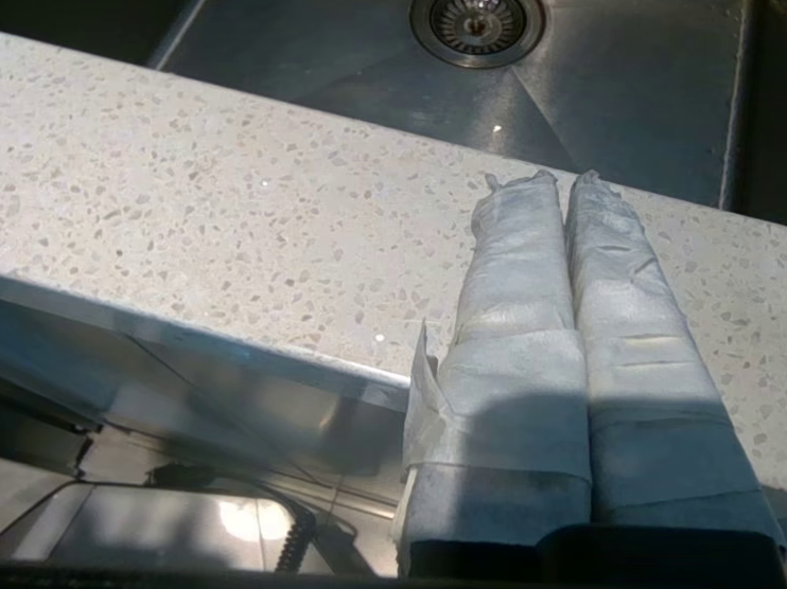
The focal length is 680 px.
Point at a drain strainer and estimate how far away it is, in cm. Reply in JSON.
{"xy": [473, 11], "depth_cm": 61.7}
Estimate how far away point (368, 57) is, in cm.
58.5
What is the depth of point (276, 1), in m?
0.61
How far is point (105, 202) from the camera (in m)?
0.25
